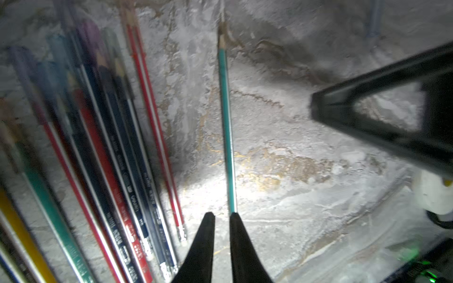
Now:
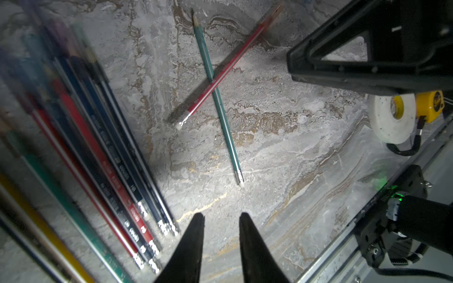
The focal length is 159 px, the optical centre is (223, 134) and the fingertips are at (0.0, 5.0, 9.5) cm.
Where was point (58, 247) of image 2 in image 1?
[43, 275]
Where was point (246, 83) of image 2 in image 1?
[283, 121]
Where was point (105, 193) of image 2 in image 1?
[109, 223]
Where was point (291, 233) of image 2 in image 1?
out of view
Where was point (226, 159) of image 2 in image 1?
[245, 203]
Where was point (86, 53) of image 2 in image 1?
[115, 64]
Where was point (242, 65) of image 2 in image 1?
[282, 99]
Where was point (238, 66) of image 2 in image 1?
[277, 100]
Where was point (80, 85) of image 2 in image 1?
[103, 100]
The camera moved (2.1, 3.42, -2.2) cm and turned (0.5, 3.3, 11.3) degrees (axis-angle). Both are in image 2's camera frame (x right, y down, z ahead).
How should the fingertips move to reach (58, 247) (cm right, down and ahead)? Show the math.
In image 1: (43, 275)
Lens distortion: small
With the camera's turn undone = (43, 275) rotated by (-0.5, -3.3, -11.3) degrees = (54, 323)
Disparity in y = 323 − 247 = 76 px
Pixels from centre = 323 − 134 = 189 px
Depth = (focal length × move down − pixels from centre × move ahead) ÷ disparity = (159 × 3.42 − 189 × (-2.2)) ÷ 76 = (543.78 − (-415.8)) ÷ 76 = 959.58 ÷ 76 = 12.6 cm
Right of the camera ≈ -13.1 cm
Down from the camera ≈ 8.5 cm
Offset = (right, down, depth) − fingertips = (-13.1, 8.5, 12.6) − (0.0, 5.0, 9.5) = (-13.1, 3.5, 3.1) cm
Between the fingers? no
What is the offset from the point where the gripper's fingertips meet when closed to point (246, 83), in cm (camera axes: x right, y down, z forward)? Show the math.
In image 1: (283, 121)
Lens distortion: small, but non-square pixels can throw off triangulation
Depth by eye ≈ 18.9 cm
Right of the camera ≈ 2.8 cm
Down from the camera ≈ -5.6 cm
Offset = (right, down, depth) − fingertips = (2.8, -5.6, 18.9) − (0.0, 5.0, 9.5) = (2.8, -10.6, 9.4) cm
Between the fingers? no
